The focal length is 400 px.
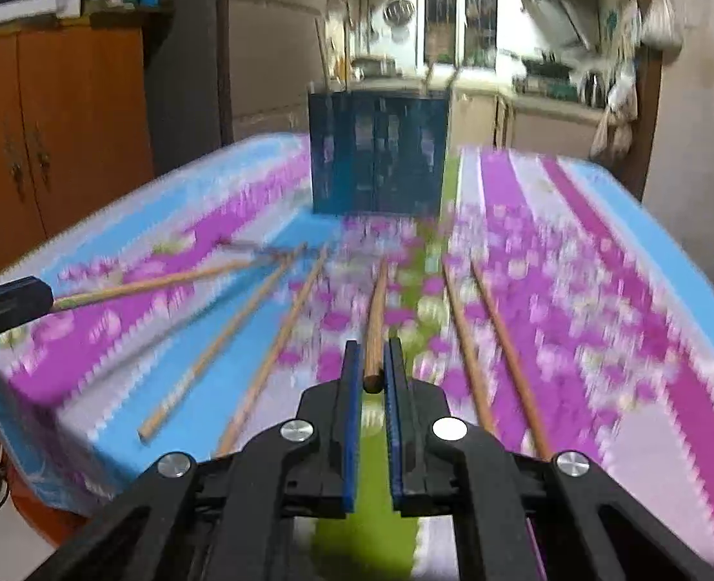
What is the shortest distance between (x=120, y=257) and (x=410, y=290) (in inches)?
11.58

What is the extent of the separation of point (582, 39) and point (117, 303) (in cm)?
248.3

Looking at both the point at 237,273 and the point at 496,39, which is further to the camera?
the point at 496,39

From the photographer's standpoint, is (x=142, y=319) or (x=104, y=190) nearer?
(x=142, y=319)

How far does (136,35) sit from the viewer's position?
2.611 feet

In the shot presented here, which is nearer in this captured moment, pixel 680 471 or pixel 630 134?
pixel 680 471

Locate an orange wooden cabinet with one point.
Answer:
[16, 143]

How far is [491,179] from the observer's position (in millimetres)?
571

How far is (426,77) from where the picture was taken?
306.8cm

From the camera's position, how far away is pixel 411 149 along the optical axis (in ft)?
1.252

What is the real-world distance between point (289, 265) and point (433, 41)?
3.675m

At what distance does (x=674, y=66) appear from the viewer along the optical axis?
37.62 inches

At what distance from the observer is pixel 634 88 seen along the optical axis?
112.8 cm

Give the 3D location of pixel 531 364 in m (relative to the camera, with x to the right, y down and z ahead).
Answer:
(0.111, 0.049, 0.234)

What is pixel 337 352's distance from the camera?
9.83 inches

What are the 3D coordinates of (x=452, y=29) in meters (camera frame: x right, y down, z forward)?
(0.872, -2.405, 3.015)

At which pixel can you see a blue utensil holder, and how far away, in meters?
(377, 155), 0.390 meters

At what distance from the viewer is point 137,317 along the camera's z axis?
0.276m

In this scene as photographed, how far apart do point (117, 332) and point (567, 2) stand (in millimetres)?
2532
